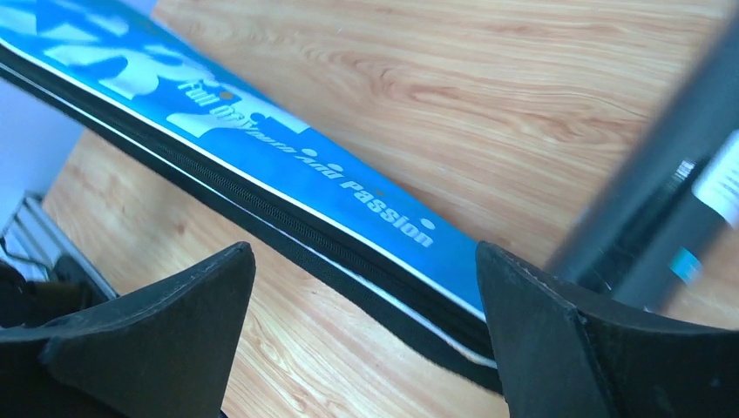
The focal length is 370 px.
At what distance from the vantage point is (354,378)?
0.310 meters

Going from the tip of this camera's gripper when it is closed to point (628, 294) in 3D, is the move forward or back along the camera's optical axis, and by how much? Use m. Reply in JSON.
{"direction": "forward", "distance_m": 0.046}

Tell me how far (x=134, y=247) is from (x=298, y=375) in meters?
0.302

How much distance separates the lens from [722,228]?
0.626 feet

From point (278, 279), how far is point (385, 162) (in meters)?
0.156

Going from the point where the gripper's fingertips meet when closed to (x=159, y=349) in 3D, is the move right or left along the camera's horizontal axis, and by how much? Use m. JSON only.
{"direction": "left", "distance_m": 0.040}

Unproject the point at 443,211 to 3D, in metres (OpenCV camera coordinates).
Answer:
(0.065, 0.004, 0.316)

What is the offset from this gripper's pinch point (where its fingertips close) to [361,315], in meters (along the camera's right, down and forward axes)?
(0.002, 0.076, 0.173)

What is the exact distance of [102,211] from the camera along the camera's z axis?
1.769 ft

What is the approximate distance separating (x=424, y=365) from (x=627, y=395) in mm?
243

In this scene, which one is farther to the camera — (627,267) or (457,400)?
(457,400)

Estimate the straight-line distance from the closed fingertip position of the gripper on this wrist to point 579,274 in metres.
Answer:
0.141

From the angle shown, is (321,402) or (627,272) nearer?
(627,272)

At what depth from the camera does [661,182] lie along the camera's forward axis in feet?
0.662

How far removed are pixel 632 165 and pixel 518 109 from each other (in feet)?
0.374

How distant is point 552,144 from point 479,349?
0.184 m

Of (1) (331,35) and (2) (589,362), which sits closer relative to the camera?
(2) (589,362)

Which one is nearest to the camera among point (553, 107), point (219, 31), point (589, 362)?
point (589, 362)

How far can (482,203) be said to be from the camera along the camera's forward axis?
30.4 cm

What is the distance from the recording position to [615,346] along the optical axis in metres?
0.065

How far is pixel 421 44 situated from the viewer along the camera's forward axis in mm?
374

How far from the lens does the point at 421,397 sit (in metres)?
0.283

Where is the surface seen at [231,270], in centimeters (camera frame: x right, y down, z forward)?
(-4.5, 2.1, 12.4)

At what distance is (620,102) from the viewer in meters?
0.279

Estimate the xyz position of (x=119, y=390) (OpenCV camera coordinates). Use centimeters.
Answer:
(-4.6, 3.4, 6.9)

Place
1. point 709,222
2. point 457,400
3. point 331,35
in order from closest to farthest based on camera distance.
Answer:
point 709,222, point 457,400, point 331,35

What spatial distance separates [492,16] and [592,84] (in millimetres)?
115
